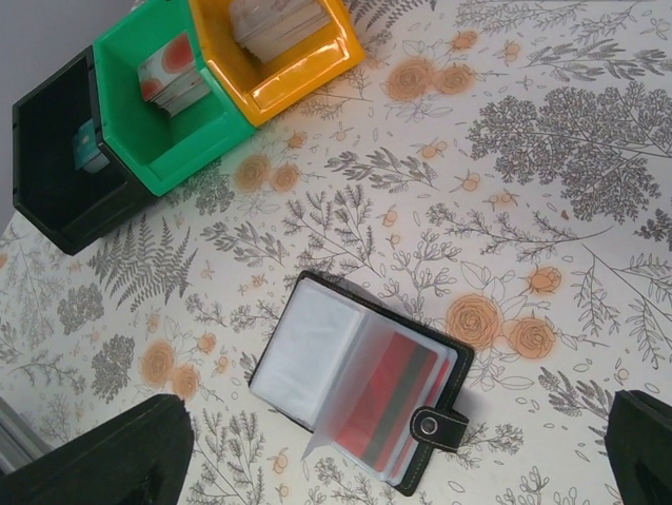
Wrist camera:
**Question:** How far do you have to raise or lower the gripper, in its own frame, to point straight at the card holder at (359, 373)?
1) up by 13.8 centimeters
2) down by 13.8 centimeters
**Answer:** 2

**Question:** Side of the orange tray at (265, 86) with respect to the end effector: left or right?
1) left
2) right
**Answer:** 1

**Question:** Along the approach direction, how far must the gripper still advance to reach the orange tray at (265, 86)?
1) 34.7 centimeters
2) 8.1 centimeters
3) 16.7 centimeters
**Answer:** 1

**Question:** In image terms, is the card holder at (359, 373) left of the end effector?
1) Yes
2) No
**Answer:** 1

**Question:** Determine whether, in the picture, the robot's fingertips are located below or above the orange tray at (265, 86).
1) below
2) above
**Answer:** 1

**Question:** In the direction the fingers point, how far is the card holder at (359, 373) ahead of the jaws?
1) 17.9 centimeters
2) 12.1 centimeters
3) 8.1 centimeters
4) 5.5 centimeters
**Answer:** 1

